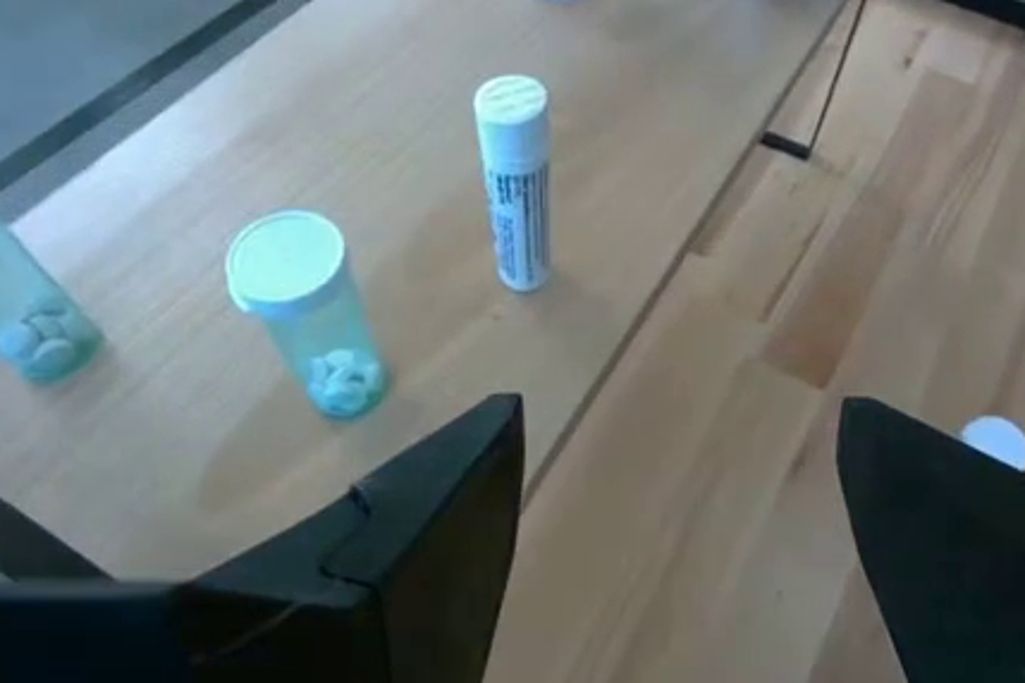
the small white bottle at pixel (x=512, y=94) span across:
0.7 inches
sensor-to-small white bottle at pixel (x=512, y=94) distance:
7.5 inches
